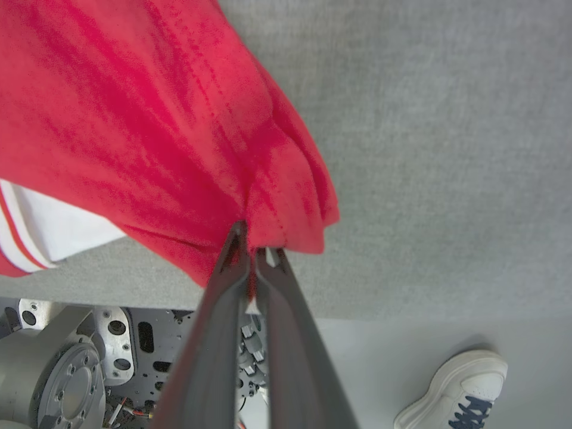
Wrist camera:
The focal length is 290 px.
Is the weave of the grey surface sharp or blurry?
Fairly sharp, with visible texture

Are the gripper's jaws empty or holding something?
Holding red fabric

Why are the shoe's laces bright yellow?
They aren't; they're dark blue

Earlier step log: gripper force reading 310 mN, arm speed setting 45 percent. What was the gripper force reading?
The gripper force reading was 310 mN.

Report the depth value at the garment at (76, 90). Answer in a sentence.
The photo places the garment at (76, 90) at a depth of 10 cm.

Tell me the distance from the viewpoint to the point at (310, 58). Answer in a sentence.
The camera sees the point at (310, 58) at a depth of 11 cm.

